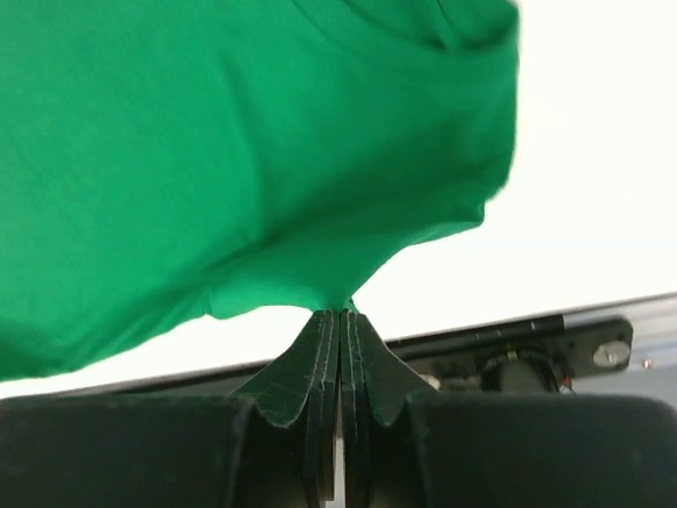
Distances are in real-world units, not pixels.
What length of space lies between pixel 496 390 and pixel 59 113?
367 millimetres

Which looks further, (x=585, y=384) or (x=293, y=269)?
(x=585, y=384)

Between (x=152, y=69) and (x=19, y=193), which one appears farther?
(x=19, y=193)

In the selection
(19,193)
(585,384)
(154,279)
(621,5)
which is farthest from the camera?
(585,384)

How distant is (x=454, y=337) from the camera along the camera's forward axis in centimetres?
39.6

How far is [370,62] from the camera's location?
0.818 feet

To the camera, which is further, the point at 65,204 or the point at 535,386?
the point at 535,386

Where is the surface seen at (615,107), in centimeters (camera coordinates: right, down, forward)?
(16.0, -8.5, 26.1)

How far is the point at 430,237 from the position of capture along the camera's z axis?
0.309 metres

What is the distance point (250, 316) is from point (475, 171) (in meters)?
0.214

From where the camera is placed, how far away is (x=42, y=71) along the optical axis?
0.841 ft

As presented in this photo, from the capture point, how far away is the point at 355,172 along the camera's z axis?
291 millimetres

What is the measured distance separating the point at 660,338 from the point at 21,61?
50.6 cm

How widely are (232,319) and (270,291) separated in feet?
0.270

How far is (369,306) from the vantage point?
0.372m

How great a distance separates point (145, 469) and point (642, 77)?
30.6 cm

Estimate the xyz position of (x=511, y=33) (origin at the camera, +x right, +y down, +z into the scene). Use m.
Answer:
(0.089, -0.114, 0.234)

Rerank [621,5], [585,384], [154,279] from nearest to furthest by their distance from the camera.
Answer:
[621,5], [154,279], [585,384]

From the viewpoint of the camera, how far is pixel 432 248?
332mm

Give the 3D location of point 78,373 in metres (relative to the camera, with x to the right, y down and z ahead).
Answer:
(-0.255, 0.117, 0.445)

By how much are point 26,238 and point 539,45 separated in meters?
0.359

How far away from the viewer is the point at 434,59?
242 millimetres

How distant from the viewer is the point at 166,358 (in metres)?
0.426
